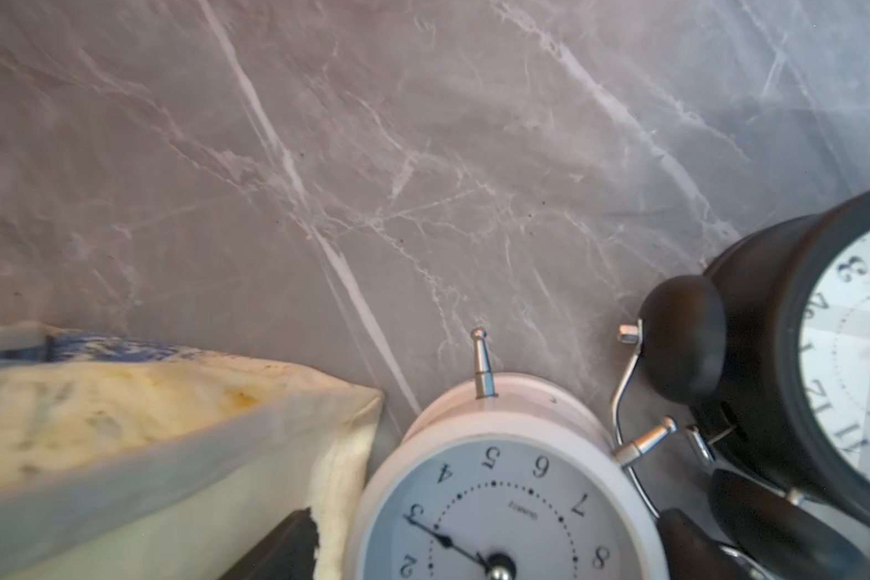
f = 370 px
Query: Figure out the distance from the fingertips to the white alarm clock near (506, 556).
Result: 0.7 cm
